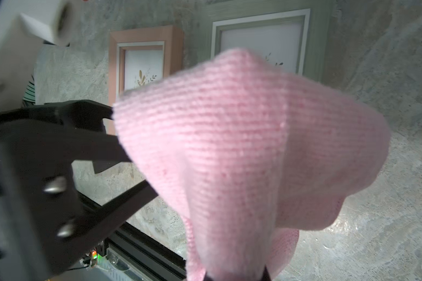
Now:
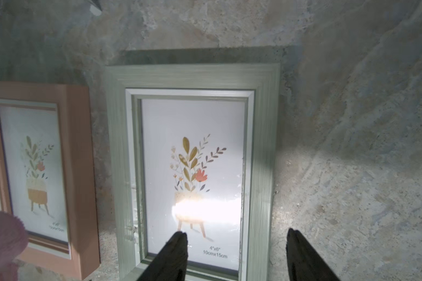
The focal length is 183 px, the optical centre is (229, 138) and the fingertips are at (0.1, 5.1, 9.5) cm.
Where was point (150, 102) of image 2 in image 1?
[228, 32]
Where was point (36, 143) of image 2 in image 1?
[145, 74]
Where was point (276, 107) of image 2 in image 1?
[327, 21]
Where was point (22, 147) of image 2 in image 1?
[135, 78]
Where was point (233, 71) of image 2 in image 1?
out of view
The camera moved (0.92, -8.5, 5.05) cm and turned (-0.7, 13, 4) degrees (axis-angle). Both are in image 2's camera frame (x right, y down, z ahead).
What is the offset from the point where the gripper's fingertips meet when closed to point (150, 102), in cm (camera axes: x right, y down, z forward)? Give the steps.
Match in image 1: (228, 32)
Lens distortion: small, but non-square pixels can throw off triangulation
Depth by eye ≈ 15.1 cm
Right of the camera ≈ -6.6 cm
Down from the camera ≈ -2.8 cm
Offset = (right, down, depth) - fingertips = (-6.6, -2.8, 15.1) - (0.1, 5.1, 9.5) = (-6.7, -7.9, 5.6) cm
Would the fingertips close on that exact spot? no
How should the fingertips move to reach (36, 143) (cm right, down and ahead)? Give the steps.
Match in image 1: (145, 74)
Lens distortion: small, but non-square pixels can throw off triangulation
Depth by eye ≈ 18.3 cm
Right of the camera ≈ -19.5 cm
Down from the camera ≈ 0.4 cm
Offset = (right, down, depth) - fingertips = (-19.5, 0.4, 18.3) - (0.1, 5.1, 9.5) = (-19.6, -4.7, 8.8) cm
Would the fingertips close on that exact spot? no
